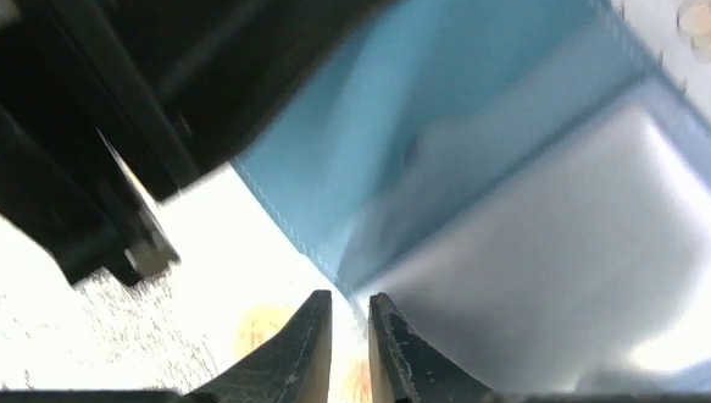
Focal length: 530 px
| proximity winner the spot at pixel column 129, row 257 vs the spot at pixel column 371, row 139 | the spot at pixel column 129, row 257 |
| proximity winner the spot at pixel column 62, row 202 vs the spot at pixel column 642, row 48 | the spot at pixel column 62, row 202 |
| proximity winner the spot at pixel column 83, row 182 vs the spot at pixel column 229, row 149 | the spot at pixel column 83, row 182 |
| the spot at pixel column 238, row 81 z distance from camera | 4.4 inches |
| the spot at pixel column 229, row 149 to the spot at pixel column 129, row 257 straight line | 1.3 inches |
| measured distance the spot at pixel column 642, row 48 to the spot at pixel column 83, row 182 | 4.8 inches |
